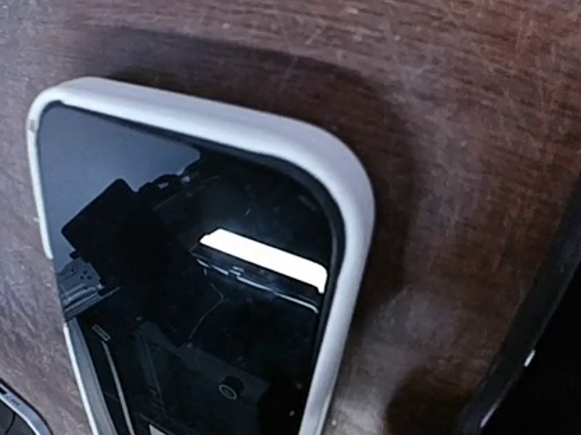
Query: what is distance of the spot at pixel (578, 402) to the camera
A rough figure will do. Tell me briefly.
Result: About 6cm.
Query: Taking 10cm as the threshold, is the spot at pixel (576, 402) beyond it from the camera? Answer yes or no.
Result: No
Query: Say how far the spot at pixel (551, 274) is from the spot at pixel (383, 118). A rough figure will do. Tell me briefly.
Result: Looks like 3cm.
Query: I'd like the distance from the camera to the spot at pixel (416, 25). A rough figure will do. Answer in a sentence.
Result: The camera is 6cm from the spot at pixel (416, 25).
